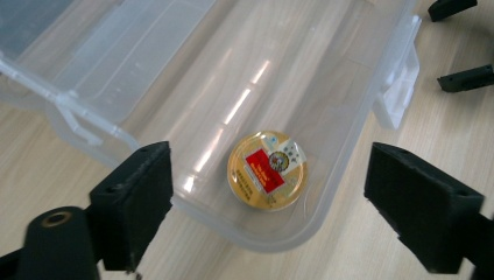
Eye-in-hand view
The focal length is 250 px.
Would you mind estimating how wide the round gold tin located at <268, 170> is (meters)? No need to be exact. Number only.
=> 0.07
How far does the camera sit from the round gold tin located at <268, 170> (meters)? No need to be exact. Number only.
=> 0.22
